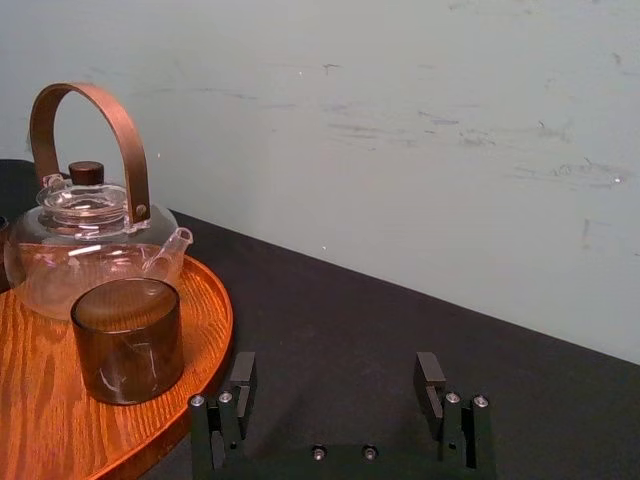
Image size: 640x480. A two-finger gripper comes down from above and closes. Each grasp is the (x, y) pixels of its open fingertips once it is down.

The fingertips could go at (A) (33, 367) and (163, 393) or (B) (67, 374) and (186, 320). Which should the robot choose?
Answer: B

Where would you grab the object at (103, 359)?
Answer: [[59, 355], [196, 329]]

